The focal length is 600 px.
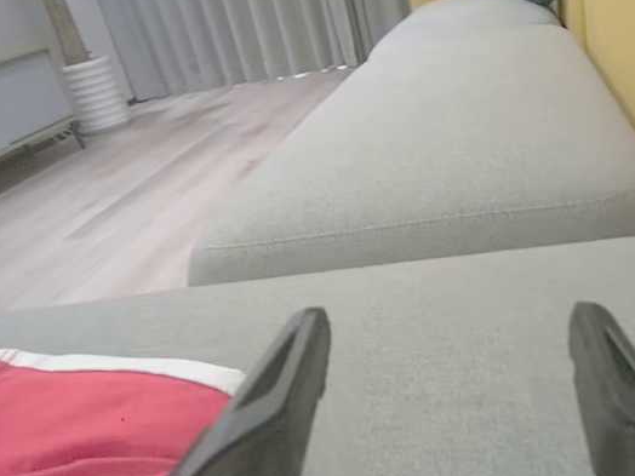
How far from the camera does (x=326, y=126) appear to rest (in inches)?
37.29

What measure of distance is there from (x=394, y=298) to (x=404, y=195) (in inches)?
10.55

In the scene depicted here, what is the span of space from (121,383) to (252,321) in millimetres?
141

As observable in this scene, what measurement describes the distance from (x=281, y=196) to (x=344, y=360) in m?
0.409

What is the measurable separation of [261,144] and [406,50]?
114.8 cm

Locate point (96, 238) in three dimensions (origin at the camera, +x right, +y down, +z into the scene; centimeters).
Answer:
(-64.7, 0.5, 195.2)

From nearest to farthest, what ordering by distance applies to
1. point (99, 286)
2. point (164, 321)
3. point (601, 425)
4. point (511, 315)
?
point (601, 425) < point (511, 315) < point (164, 321) < point (99, 286)

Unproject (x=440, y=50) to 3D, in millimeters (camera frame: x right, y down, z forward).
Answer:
(270, -414, 1316)

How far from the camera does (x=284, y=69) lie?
13.175 ft

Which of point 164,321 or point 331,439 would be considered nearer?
point 331,439

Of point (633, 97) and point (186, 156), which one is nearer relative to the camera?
point (633, 97)

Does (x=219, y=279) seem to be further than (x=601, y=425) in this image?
Yes

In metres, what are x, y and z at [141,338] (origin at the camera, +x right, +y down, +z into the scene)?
(-0.124, 0.073, 0.459)

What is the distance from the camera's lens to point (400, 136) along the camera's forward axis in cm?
77.9

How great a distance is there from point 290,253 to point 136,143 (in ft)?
8.673

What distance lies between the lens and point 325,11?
3773mm

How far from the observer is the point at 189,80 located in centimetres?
423.0

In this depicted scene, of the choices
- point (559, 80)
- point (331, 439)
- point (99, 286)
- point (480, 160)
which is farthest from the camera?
point (99, 286)

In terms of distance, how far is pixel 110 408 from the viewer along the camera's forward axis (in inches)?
11.17

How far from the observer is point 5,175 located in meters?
3.195

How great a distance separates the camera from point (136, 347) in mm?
444

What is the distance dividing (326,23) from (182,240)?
2487 millimetres

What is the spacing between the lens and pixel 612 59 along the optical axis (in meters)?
0.954
